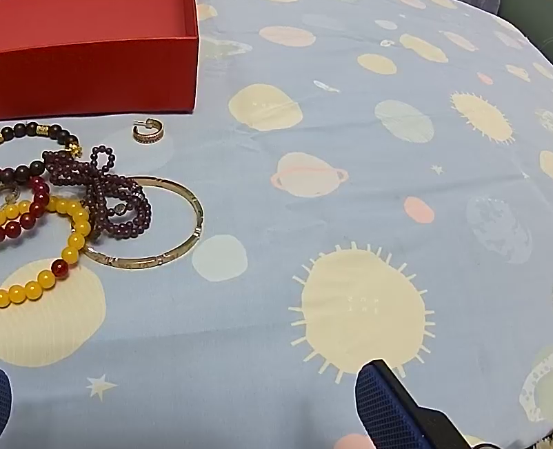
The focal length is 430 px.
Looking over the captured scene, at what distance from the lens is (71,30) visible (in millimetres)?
300

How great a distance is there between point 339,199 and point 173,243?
0.297 ft

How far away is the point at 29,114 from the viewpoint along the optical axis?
0.22 m

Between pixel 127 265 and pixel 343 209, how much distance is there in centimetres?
11.1

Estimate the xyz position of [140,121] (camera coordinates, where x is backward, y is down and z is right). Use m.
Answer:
(-0.237, -0.062, -0.078)

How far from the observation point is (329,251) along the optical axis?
20.1 cm

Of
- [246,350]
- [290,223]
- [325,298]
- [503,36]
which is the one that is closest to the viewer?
[246,350]

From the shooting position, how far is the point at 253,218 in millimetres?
204

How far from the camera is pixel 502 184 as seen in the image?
0.890 ft

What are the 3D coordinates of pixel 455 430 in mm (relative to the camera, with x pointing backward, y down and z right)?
(-82, 44, 42)

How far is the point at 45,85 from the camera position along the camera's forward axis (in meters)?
0.21

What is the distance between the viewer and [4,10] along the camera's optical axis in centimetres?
32.0

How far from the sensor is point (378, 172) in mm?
247

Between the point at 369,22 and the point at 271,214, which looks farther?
the point at 369,22

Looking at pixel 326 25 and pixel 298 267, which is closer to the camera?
pixel 298 267

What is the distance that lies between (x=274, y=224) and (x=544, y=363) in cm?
16.4

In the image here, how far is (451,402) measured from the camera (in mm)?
164

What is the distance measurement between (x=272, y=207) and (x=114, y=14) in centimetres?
25.1

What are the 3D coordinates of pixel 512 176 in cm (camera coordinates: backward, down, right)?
(-28.1, -3.6, 17.7)

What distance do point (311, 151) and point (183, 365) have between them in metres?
0.14

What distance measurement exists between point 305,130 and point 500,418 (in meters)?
0.19

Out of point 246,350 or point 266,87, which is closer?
point 246,350

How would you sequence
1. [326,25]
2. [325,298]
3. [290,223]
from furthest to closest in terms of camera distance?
[326,25] > [290,223] > [325,298]
